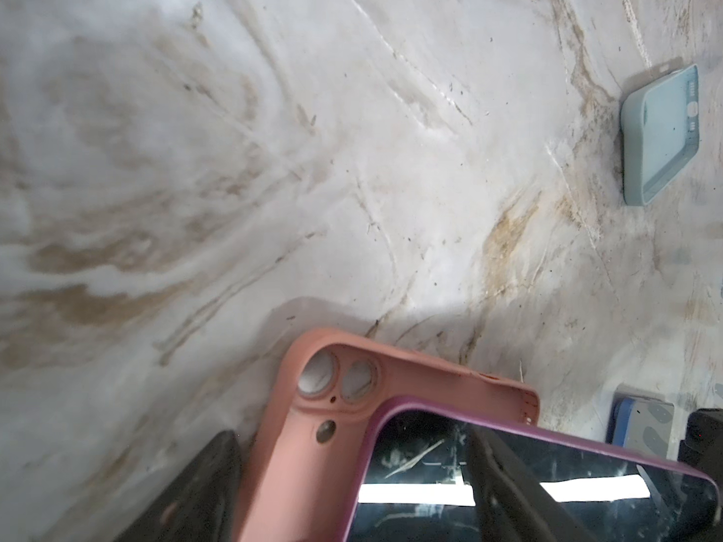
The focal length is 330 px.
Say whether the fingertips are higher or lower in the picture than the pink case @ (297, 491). higher
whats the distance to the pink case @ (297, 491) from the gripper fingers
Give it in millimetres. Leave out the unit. 27
